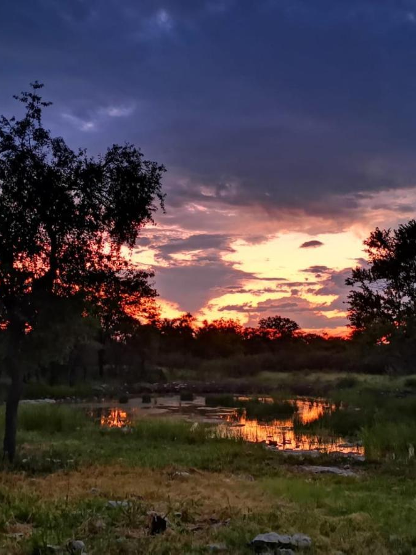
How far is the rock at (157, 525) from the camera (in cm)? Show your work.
Opposite edges: (156, 512), (156, 534)
Actual size ≈ 33.2 cm
Size in pixels = 534 - 512 = 22 px
Focal length ≈ 540 px
Depth = focal length · actual size / size in pixels = 540 · 33.2 / 22 = 814.9 cm
